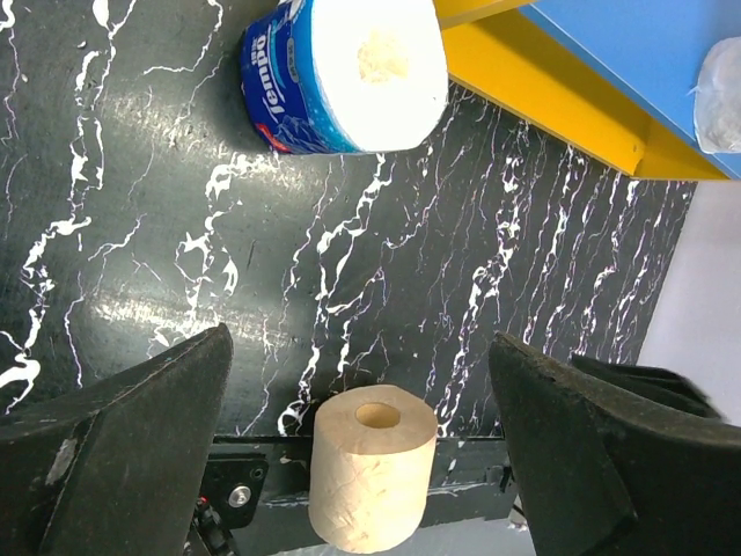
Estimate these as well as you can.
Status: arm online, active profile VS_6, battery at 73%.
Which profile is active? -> VS_6
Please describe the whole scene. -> The camera looks down on a shiny black surface with white marble-like veins. A roll in blue packaging lies near the top, and a tan roll is at the bottom between two dark gripper fingers. Part of a yellow and blue structure shows in the upper right.
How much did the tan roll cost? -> The photo can't show its price.
What forward advance puts the fingertips level with the blue-wrapped roll at (347, 70)? Use a full sentence. -> In the gripper's forward direction, the gap from the tips to the blue-wrapped roll at (347, 70) measures 0.178 meters.
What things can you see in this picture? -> I can see a paper roll in blue packaging, a tan paper roll, a yellow and blue structure, a whitish object on its blue part, dark gripper fingers and a black surface with white veins.
